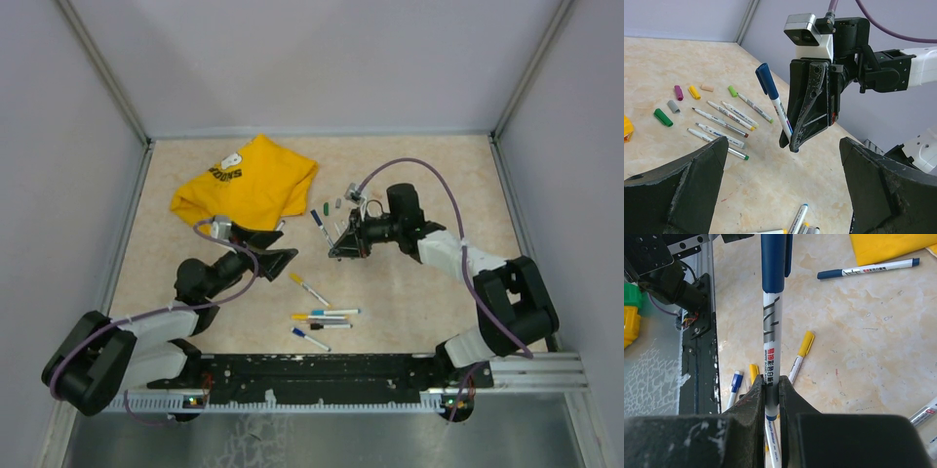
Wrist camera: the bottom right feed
Input: Where along the depth axis is the white pen at column 772, row 339, counting from the camera, in millimetres?
Output: 106 millimeters.
Input: Estimate how far the yellow cap at column 803, row 345 lies from the white pen at column 772, row 339 in the physical scene. In millimetres, please.
Output: 192 millimeters.
Input: What is the depth value of the yellow cap at column 803, row 345, in millimetres?
Output: 294 millimeters.
